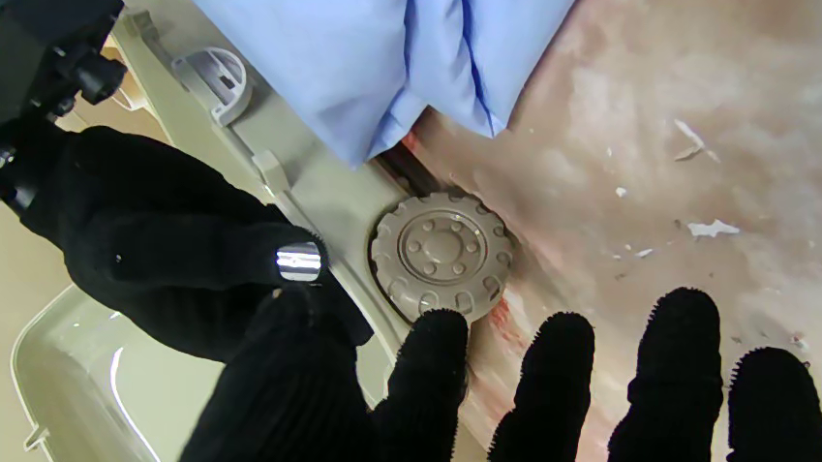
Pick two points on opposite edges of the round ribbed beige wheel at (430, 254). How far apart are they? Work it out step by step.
Physical size: about 5.8 cm
Endpoints: (369, 253), (515, 256)
Size in pixels = sqrt((515 - 369)^2 + (256 - 253)^2) = 146 px
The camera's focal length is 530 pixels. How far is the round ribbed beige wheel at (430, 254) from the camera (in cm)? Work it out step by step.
Depth = focal length * physical size / size in pixels = 530 * 5.8 / 146 = 21.1 cm
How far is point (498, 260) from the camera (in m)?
0.21
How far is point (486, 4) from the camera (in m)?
0.13
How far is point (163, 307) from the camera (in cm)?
20.4
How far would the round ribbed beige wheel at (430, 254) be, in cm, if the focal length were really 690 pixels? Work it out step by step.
Depth = focal length * physical size / size in pixels = 690 * 5.8 / 146 = 27.4 cm
